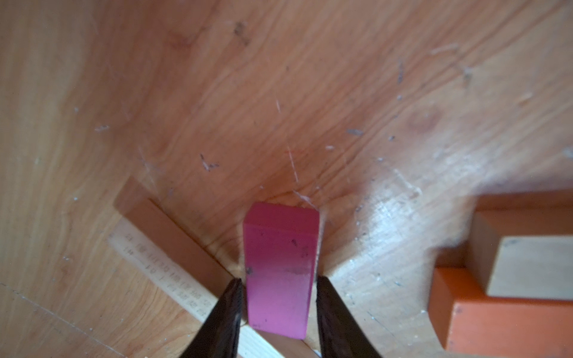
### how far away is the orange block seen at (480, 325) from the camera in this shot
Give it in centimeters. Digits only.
7.3

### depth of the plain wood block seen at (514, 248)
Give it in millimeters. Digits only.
62

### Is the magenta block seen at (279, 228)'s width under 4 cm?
Yes.

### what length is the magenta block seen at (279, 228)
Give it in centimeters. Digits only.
6.0

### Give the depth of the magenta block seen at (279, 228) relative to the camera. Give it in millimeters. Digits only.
74

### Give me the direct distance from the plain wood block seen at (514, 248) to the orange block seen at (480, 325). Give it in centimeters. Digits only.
3.2

